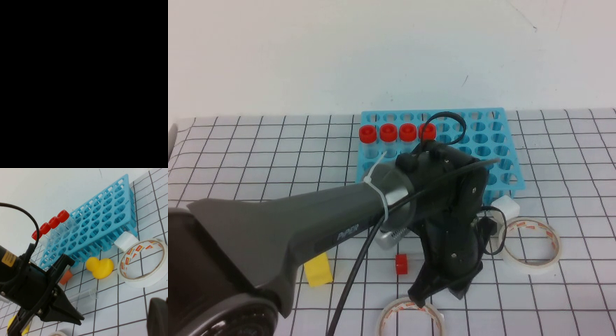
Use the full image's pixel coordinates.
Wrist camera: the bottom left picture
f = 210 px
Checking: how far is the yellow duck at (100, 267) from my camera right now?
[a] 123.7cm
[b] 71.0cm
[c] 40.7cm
c

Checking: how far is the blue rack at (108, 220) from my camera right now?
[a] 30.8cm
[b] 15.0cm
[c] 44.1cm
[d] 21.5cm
c

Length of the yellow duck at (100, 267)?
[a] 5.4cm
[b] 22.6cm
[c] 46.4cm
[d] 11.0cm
a

